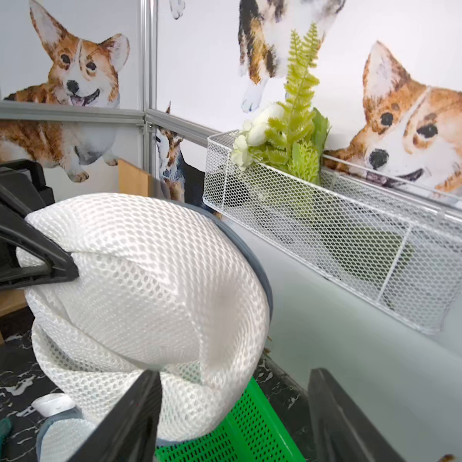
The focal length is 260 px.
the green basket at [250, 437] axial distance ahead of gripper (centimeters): 18.6
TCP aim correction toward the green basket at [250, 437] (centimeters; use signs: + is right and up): (2.3, -39.3)
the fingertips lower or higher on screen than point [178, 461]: higher
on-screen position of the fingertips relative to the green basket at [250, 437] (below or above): above
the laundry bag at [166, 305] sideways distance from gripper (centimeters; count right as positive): -3.8
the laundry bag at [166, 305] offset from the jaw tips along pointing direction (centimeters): 4.3
